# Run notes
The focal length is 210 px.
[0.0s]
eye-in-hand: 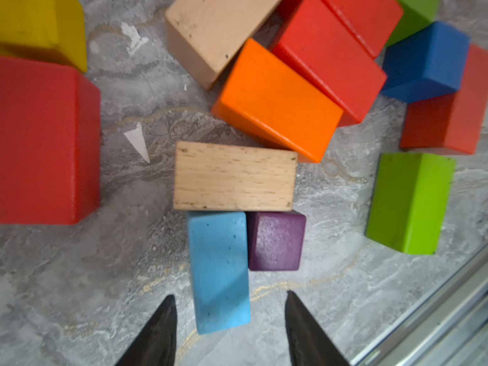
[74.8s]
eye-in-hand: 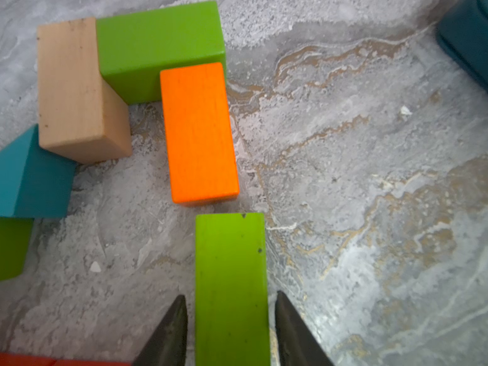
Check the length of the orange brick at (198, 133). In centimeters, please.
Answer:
6.0 centimeters
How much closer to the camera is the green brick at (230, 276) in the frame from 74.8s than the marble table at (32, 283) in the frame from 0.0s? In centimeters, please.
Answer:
2.0 centimeters
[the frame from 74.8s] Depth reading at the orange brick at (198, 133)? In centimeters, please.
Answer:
9.4 centimeters
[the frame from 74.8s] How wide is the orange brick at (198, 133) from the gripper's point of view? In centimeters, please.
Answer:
2.9 centimeters
